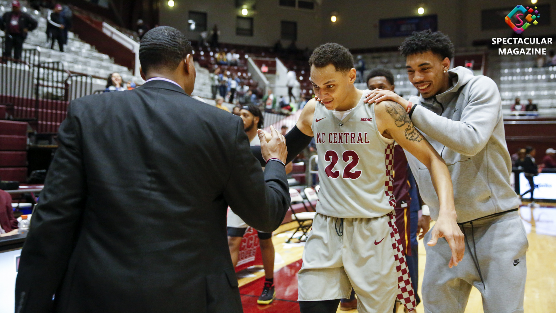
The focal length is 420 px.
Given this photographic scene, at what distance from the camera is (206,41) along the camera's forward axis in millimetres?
24500

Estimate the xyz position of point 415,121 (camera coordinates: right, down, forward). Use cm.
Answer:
(69, -18, 210)

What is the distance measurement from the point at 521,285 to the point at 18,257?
3128 mm

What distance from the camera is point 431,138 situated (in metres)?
2.32

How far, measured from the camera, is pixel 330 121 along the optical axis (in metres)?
2.40

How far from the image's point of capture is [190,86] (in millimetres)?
1633

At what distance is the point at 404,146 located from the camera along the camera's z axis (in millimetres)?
2193

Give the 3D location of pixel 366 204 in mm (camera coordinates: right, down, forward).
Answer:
(467, 256, 2215)

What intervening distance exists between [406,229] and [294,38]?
25.6 meters

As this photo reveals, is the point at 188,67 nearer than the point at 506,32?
Yes

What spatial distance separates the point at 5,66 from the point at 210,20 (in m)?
17.8

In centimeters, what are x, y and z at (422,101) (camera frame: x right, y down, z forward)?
(86, -33, 250)

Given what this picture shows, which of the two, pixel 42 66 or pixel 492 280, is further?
pixel 42 66

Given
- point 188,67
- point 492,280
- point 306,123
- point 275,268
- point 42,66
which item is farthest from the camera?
point 42,66

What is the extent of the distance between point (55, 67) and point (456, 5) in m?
22.8

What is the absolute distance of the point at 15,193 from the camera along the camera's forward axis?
4605 mm

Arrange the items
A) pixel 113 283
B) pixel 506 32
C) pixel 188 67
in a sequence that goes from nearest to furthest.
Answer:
pixel 113 283
pixel 188 67
pixel 506 32

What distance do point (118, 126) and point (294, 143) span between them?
1.36m

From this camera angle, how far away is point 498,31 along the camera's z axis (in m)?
24.2

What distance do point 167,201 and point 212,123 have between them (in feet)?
0.98

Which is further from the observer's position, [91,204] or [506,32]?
[506,32]

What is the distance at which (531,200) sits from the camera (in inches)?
460

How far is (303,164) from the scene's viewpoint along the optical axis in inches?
516
